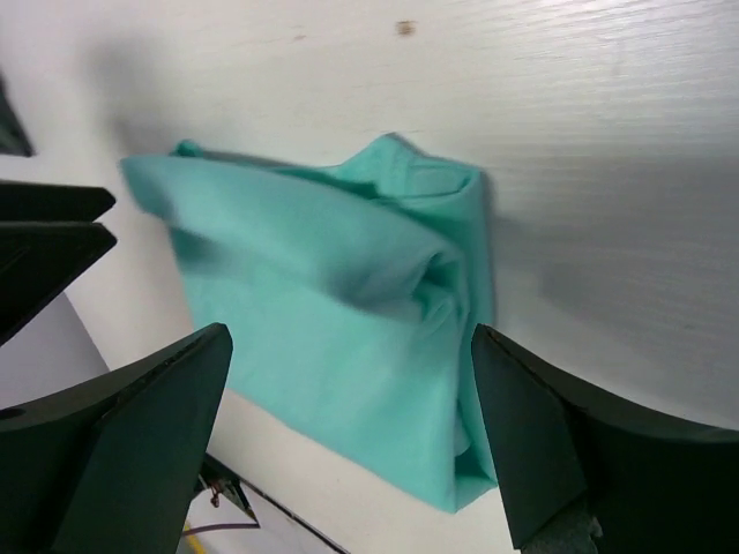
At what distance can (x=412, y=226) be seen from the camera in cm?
17.9

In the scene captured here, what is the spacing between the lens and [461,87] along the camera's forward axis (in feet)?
0.55

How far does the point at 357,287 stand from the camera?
17.7cm

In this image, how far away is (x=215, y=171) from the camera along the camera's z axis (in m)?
0.23

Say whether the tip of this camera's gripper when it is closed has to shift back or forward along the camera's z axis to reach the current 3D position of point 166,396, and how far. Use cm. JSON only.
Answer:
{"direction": "back", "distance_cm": 4.7}

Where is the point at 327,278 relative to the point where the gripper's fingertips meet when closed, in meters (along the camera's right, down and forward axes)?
(-0.011, -0.019, 0.031)

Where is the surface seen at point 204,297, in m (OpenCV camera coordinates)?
(-0.121, 0.010, 0.331)

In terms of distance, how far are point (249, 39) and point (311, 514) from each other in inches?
18.56

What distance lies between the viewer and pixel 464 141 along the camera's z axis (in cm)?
17.8

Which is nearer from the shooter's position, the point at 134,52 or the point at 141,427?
the point at 141,427

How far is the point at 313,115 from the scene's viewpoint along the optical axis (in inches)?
8.69

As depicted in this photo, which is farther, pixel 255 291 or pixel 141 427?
pixel 255 291

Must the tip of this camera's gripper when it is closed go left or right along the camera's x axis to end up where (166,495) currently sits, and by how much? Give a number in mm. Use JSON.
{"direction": "left", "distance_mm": 41}

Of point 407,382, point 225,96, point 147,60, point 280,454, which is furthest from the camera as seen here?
point 280,454

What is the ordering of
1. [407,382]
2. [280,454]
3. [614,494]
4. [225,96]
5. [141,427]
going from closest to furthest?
[614,494]
[141,427]
[407,382]
[225,96]
[280,454]

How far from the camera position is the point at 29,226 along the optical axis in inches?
8.38

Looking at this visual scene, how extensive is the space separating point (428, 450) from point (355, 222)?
0.369 ft

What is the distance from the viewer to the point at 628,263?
16.2cm

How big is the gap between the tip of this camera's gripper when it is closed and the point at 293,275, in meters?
0.06

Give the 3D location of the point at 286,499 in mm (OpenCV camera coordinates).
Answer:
(-98, 254, 530)

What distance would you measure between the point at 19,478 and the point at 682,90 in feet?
0.57

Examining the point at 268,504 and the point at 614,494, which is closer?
the point at 614,494

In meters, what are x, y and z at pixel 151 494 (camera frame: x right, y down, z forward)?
(-0.047, 0.045, 0.096)

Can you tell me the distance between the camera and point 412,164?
0.612 feet

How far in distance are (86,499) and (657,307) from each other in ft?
0.58

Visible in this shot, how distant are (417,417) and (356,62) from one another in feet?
0.53

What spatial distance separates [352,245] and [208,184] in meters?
0.10
